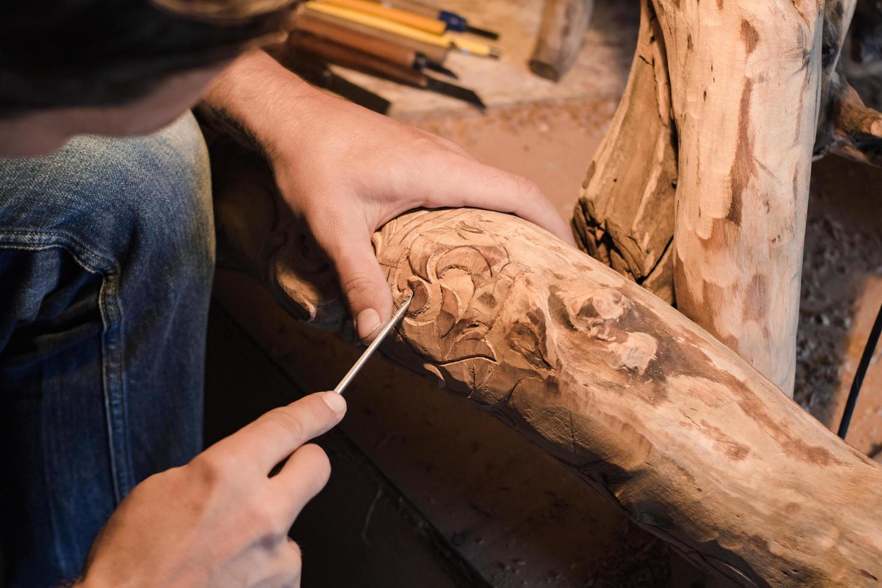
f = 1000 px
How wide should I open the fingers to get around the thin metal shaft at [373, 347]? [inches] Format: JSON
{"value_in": 0.2}
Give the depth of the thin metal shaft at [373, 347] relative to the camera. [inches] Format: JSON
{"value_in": 25.8}
